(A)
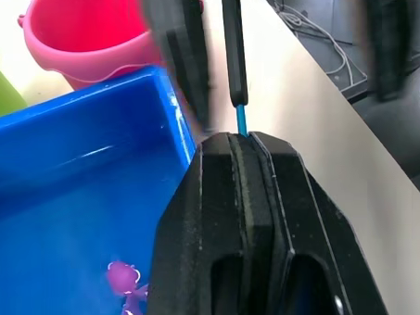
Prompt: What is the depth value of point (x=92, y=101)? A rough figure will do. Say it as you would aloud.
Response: Twenty-three centimetres

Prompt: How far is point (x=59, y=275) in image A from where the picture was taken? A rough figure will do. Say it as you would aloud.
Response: Twenty-four centimetres

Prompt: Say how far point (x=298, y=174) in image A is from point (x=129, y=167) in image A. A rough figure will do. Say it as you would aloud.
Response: Twenty-one centimetres

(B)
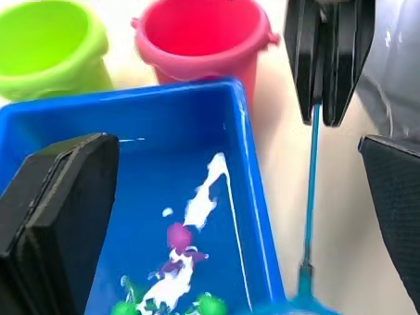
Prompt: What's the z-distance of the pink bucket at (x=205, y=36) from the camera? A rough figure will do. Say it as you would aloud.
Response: Thirty-four centimetres

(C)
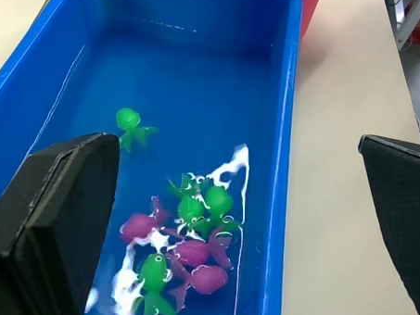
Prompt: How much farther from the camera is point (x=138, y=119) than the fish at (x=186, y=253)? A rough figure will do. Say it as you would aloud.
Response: Seven centimetres

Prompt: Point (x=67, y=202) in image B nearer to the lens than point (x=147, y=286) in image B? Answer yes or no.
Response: Yes

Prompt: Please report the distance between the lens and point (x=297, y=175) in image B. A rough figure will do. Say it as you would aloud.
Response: Thirty-two centimetres

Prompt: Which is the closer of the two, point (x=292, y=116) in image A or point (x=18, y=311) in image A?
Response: Point (x=18, y=311) in image A

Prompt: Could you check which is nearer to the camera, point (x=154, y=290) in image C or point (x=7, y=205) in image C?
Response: Point (x=7, y=205) in image C

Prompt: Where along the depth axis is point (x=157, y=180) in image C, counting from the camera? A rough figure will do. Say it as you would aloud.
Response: Twenty-seven centimetres

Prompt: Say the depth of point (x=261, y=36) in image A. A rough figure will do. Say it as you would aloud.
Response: Thirty-five centimetres

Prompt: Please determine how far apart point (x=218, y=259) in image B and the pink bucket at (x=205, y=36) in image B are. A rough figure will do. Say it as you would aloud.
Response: Twenty centimetres

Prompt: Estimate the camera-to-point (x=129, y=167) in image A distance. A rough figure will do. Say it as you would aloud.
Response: Twenty-seven centimetres

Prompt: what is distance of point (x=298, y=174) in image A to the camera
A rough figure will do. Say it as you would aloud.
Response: Seven centimetres

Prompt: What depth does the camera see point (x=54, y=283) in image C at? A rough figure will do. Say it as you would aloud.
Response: Six centimetres

